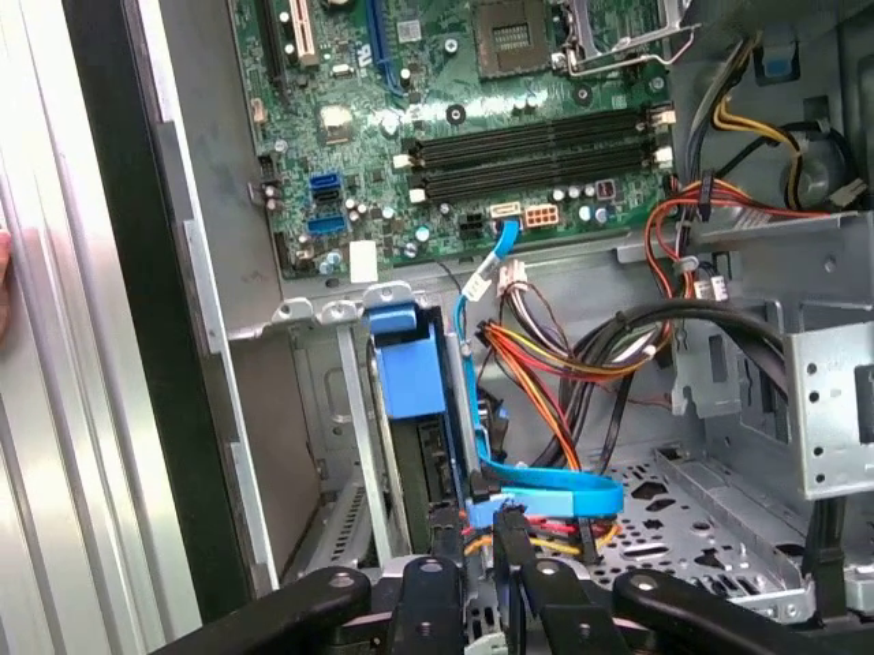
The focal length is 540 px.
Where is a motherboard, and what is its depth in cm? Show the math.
Position in the image: (417, 123)
Opposite edges: (254, 141), (668, 141)
Size in pixels = 668 - 254 = 414 px
Real size: about 24.8 cm
Depth = focal length * real size / size in pixels = 540 * 24.8 / 414 = 32.3 cm
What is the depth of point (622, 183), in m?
0.332
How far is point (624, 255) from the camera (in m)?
0.342
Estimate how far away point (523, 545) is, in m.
0.133
